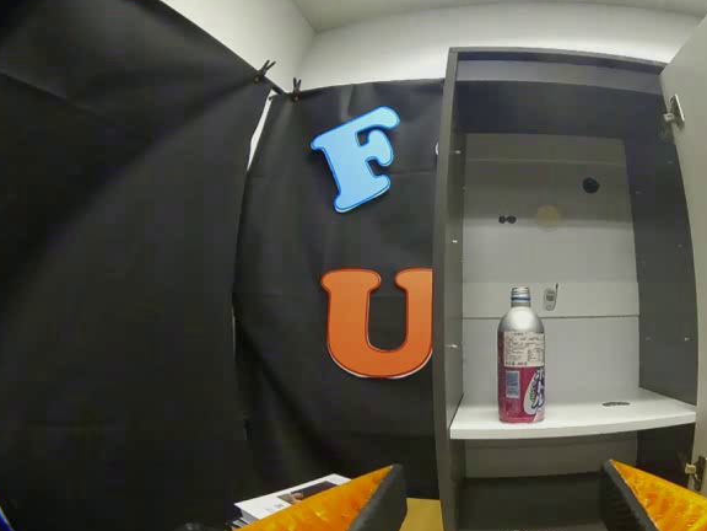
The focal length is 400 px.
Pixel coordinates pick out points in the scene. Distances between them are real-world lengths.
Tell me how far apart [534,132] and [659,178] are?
300 mm

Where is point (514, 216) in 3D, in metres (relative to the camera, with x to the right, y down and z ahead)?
(0.302, -0.109, 0.698)

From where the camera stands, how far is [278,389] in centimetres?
97.7

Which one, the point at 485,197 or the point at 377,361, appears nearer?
the point at 485,197

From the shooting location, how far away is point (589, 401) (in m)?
0.51

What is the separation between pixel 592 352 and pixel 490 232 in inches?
12.70

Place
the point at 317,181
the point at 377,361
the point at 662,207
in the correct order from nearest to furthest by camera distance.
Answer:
the point at 662,207 → the point at 377,361 → the point at 317,181

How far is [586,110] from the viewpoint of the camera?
0.56 meters

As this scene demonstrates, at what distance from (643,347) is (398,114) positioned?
95.0cm

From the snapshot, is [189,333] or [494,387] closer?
[494,387]

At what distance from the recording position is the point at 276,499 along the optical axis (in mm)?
603

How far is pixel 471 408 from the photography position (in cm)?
54.0

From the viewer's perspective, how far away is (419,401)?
838mm

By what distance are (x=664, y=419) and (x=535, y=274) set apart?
0.39 meters

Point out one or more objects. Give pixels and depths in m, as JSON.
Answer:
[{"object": "red label", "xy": [521, 355], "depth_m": 0.428}, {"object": "white shelf", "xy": [579, 417], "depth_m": 0.412}, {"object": "grey cabinet", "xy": [442, 305], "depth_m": 0.453}]

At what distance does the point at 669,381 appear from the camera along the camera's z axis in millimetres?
429

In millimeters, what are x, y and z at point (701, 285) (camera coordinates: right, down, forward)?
(429, 22, 349)

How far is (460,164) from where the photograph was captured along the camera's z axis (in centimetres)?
64.0
